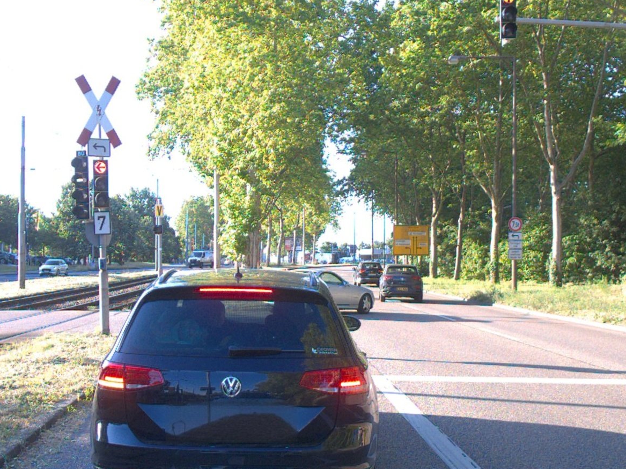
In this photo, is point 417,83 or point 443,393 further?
point 417,83

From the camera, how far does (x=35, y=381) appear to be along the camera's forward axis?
31.5ft

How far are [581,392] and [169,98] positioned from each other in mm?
44356

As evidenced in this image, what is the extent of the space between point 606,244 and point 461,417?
44.9m

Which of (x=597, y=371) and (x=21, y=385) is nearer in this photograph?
(x=21, y=385)

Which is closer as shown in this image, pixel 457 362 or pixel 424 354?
pixel 457 362

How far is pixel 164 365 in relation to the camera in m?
4.87

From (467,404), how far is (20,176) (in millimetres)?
36491

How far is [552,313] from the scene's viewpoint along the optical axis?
2786 centimetres

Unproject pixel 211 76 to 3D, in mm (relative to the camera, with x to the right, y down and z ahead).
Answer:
(-4323, -6390, 36924)

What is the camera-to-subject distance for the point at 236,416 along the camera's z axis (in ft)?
15.4

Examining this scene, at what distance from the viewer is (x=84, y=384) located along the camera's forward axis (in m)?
9.73

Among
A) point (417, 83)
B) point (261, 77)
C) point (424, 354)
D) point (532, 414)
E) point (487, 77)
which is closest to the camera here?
point (532, 414)

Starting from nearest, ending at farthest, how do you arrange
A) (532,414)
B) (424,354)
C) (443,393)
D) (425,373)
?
(532,414) < (443,393) < (425,373) < (424,354)

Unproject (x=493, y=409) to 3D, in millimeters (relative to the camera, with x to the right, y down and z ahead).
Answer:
(1911, 1769, 9218)

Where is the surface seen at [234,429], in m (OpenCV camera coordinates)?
(-0.43, 1.02, 4.70)

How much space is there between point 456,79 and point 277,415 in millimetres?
42667

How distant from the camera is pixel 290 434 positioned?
4.70 meters

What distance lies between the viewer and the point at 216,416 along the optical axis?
468 cm

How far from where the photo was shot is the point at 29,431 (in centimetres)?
717

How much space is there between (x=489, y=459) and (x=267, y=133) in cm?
2820

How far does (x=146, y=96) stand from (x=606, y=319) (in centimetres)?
4527

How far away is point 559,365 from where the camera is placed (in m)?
13.6
